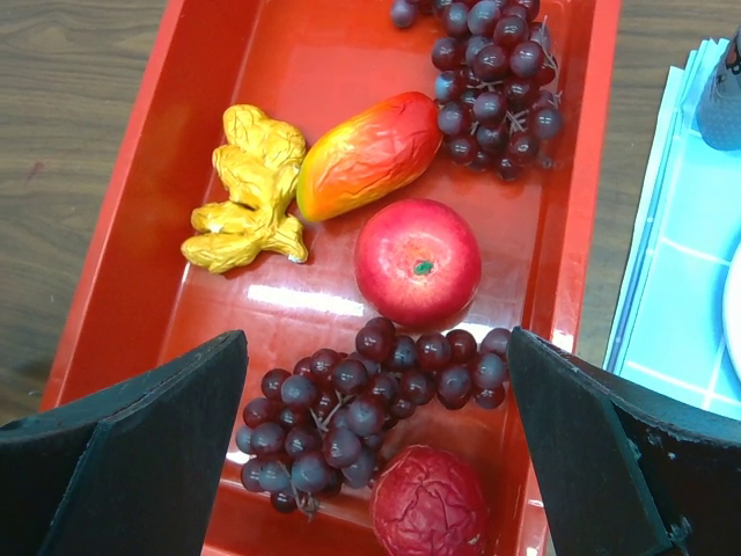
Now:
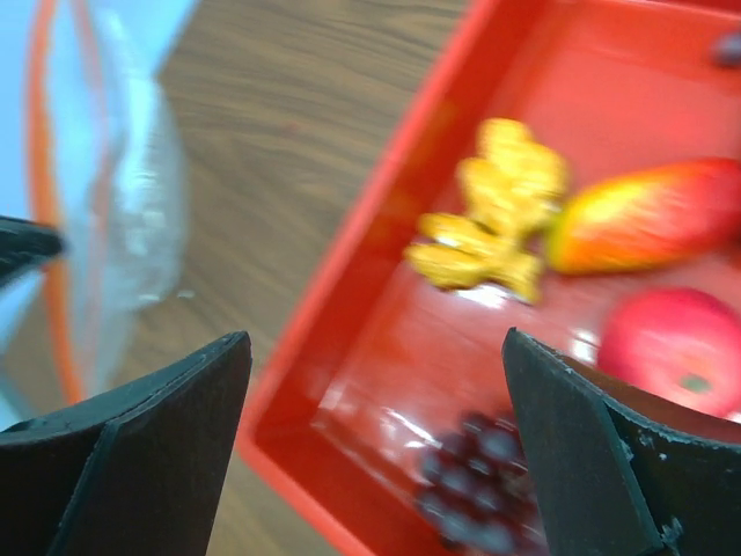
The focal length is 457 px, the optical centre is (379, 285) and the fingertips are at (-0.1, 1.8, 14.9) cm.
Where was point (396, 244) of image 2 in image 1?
[174, 248]
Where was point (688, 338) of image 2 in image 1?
[408, 233]
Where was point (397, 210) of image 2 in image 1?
[156, 209]
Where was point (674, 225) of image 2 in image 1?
[384, 152]
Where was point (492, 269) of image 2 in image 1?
[260, 239]
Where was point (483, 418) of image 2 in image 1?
[280, 373]
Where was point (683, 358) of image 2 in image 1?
[409, 250]
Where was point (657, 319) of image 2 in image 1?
[383, 226]
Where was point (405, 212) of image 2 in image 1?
[167, 211]
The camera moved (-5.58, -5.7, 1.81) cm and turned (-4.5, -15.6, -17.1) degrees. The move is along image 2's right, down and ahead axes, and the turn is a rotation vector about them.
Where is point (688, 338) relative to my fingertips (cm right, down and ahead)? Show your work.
In image 1: (408, 233)
Lens distortion: small
Corrected for the turn = (408, 233) rotated by (4.5, 15.6, 17.1) degrees = (559, 223)
Disparity in x = 559 - 688 = -129 px
Pixels from centre = 559 - 379 = 180 px
Depth = (focal length * move right - pixels from centre * move ahead) / disparity = (457 * (-5.58) - 180 * 1.81) / (-129) = (-2550.06 - 325.8) / (-129) = -2875.86 / (-129) = 22.3 cm
Right of the camera ≈ 15.3 cm
Down from the camera ≈ 2.7 cm
From the fingertips = (right, down, depth) - fingertips = (15.3, 2.7, 22.3) - (-0.1, 1.8, 14.9) = (15.4, 0.9, 7.4) cm
Between the fingers? no
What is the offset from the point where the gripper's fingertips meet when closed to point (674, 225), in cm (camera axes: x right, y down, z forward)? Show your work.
In image 1: (384, 152)
Lens distortion: small
Corrected for the turn = (384, 152) rotated by (4.5, 15.6, 17.1) degrees = (561, 131)
Disparity in x = 561 - 674 = -113 px
Pixels from centre = 561 - 379 = 182 px
Depth = (focal length * move right - pixels from centre * move ahead) / disparity = (457 * (-5.58) - 182 * 1.81) / (-113) = (-2550.06 - 329.42) / (-113) = -2879.48 / (-113) = 25.5 cm
Right of the camera ≈ 16.7 cm
Down from the camera ≈ -3.4 cm
From the fingertips = (right, down, depth) - fingertips = (16.7, -3.4, 25.5) - (-0.1, 1.8, 14.9) = (16.8, -5.2, 10.6) cm
Between the fingers? no
